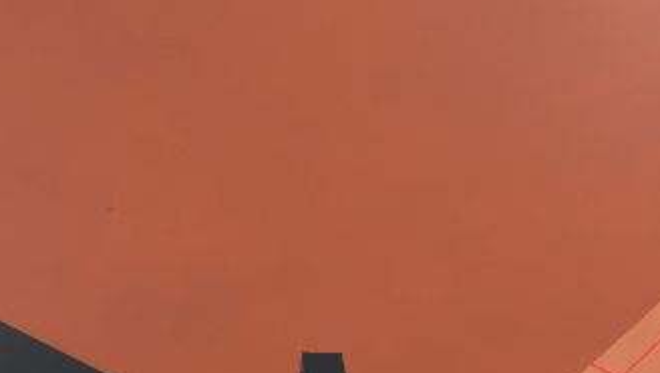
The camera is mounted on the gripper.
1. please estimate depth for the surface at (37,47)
22 cm
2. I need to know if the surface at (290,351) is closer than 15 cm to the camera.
no
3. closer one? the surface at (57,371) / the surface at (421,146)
the surface at (421,146)
